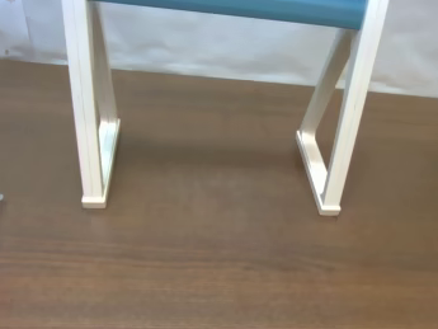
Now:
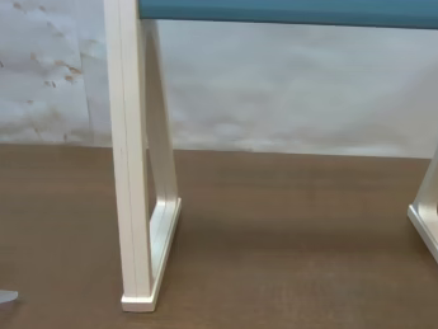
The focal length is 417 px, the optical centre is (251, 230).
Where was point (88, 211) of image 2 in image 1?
[42, 128]
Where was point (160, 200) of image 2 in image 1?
[103, 121]
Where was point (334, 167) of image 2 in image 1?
[247, 92]
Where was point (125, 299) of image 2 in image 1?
[84, 199]
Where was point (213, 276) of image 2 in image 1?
[147, 183]
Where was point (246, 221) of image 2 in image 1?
[173, 140]
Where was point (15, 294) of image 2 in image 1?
[1, 196]
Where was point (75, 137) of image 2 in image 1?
[17, 53]
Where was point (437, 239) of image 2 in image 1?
[310, 159]
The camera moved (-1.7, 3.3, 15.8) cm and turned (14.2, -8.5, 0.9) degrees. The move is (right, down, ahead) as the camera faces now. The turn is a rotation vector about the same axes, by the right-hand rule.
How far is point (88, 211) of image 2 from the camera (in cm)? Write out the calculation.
Match in image 1: (42, 128)
Lens distortion: small
With the camera's turn undone = (42, 128) rotated by (-14.2, 8.5, -0.9) degrees = (118, 239)
Parallax in x = 118 - 88 = 30 px
Pixels from centre = 118 - 251 = -133 px
Depth = (focal length * move right - pixels from centre * move ahead) / parallax = (417 * (-1.7) - (-133) * 15.8) / 30 = (-708.9 - (-2101.4)) / 30 = 1392.5 / 30 = 46.4 cm
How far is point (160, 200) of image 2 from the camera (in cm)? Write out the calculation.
Match in image 1: (103, 121)
Lens distortion: small
With the camera's turn undone = (103, 121) rotated by (-14.2, 8.5, -0.9) degrees = (173, 231)
Parallax in y = 231 - 200 = 31 px
Pixels from centre = 231 - 230 = 1 px
Depth = (focal length * move down - pixels from centre * move ahead) / parallax = (417 * 3.3 - 1 * 15.8) / 31 = (1376.1 - 15.8) / 31 = 1360.3 / 31 = 43.9 cm
